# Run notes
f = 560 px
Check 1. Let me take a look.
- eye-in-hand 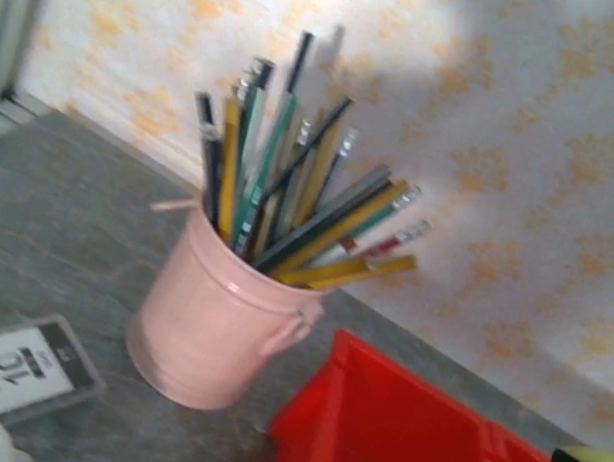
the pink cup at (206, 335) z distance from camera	307mm
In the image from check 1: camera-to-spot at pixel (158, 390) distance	331mm
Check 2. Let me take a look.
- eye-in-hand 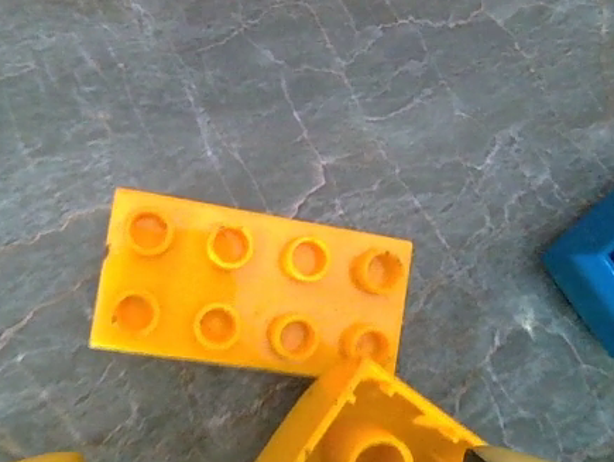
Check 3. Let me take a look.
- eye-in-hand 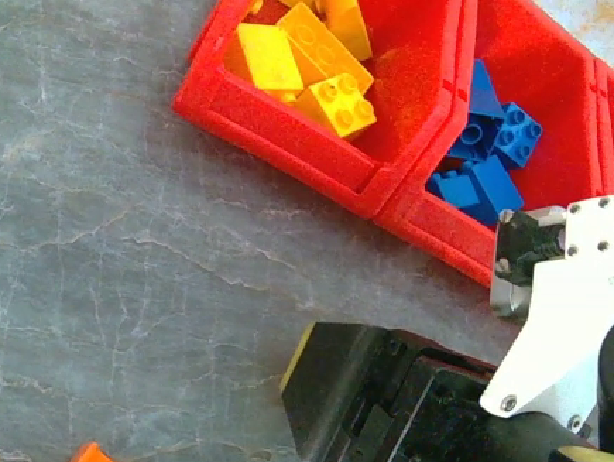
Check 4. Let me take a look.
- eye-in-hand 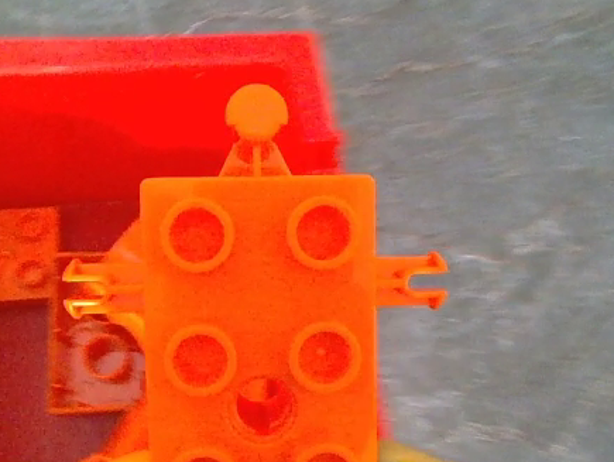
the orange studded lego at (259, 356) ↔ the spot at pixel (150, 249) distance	20mm
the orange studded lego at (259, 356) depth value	71mm
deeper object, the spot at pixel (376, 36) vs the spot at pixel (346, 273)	the spot at pixel (376, 36)
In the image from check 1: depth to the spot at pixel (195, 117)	529mm
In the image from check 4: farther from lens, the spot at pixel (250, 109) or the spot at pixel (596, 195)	the spot at pixel (596, 195)
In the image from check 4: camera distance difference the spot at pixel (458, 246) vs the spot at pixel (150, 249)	153mm
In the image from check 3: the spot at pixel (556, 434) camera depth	171mm
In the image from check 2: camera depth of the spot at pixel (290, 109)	128mm
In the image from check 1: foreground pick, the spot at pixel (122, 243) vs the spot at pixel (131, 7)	the spot at pixel (122, 243)
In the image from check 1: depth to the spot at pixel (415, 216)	540mm
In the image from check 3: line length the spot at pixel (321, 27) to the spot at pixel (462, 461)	257mm
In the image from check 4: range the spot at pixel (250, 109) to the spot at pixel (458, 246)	161mm
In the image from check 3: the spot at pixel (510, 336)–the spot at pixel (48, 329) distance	288mm
